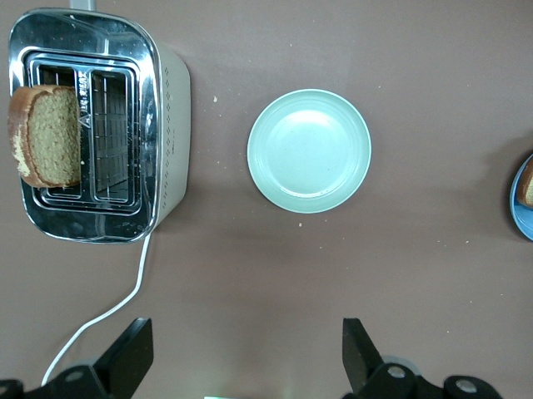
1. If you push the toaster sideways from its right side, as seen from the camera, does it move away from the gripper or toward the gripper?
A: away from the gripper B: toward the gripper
A
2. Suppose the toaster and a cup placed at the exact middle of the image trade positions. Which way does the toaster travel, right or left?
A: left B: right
B
